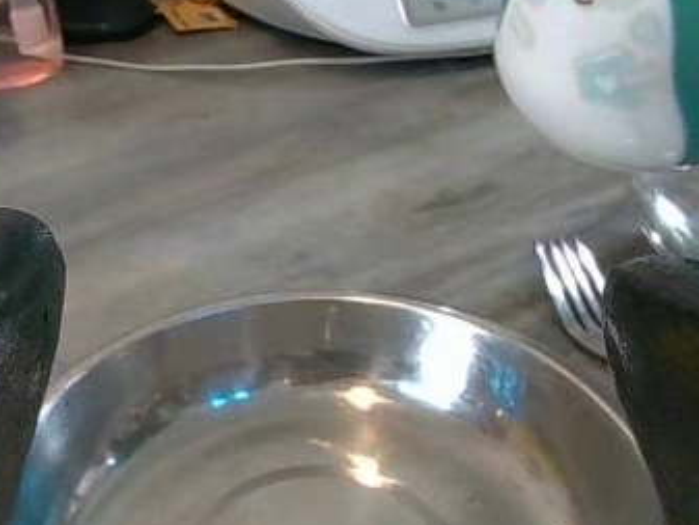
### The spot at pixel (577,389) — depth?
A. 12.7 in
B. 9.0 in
B. 9.0 in

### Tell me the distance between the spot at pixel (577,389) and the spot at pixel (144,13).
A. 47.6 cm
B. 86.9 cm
A. 47.6 cm

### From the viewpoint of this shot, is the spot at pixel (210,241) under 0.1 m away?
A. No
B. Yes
A. No

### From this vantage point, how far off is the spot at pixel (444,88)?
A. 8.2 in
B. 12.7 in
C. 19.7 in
C. 19.7 in

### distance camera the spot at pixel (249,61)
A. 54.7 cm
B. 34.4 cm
A. 54.7 cm

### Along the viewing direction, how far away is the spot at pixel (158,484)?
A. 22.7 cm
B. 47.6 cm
A. 22.7 cm

